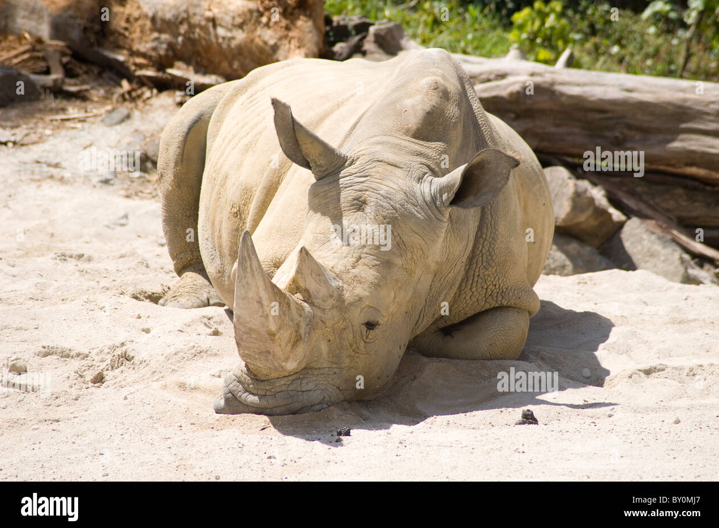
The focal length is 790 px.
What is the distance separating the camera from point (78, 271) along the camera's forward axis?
5847mm

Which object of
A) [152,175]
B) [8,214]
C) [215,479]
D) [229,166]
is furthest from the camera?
[152,175]

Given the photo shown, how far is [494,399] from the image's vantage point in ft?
12.7

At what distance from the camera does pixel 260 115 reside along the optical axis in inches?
213

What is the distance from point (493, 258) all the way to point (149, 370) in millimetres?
1986

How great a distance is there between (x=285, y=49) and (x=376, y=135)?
5.77 meters

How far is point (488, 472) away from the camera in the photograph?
9.17 ft

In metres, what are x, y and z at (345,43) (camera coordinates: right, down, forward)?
(-0.17, -2.65, 9.46)

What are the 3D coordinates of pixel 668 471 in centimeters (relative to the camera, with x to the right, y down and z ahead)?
(109, 73, 277)

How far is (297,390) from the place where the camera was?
3.38m

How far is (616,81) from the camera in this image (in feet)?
26.0

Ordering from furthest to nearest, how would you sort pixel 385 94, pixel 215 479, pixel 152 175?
pixel 152 175
pixel 385 94
pixel 215 479

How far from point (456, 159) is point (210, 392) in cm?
172

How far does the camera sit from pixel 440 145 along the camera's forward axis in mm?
3983

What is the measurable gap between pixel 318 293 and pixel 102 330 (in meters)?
1.90

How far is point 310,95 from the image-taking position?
16.8ft

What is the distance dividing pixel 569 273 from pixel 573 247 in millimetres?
333

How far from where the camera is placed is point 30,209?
7257 millimetres

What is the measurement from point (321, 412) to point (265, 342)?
0.52 meters

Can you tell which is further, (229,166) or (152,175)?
(152,175)

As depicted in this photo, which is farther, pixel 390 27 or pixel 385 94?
pixel 390 27

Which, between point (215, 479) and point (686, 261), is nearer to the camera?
point (215, 479)
